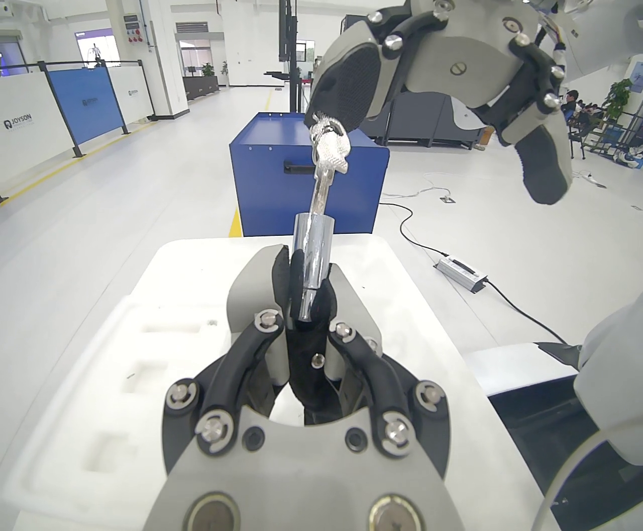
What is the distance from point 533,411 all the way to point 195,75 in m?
8.42

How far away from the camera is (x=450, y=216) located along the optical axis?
2119mm

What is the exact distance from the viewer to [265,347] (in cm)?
8.3

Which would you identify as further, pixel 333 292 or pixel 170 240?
pixel 170 240

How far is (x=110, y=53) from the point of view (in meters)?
4.21

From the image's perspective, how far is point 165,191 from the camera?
90.09 inches

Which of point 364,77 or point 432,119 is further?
point 432,119

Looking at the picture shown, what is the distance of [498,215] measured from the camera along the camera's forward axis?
2172mm

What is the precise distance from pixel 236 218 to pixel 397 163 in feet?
8.08

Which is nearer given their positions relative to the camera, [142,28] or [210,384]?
[210,384]

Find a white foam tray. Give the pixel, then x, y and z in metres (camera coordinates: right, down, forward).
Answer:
(176, 347), at (-0.197, 0.116, 0.354)

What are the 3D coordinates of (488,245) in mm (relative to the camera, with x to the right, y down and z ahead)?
(1388, -194, 1795)

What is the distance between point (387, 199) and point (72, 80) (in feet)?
14.83

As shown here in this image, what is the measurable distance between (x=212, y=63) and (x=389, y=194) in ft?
21.62

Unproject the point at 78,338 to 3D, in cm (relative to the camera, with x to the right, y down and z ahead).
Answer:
(-106.1, 31.5, 104.7)

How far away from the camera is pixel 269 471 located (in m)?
0.05

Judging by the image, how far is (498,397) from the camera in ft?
1.93

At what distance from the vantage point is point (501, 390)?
1.917 feet
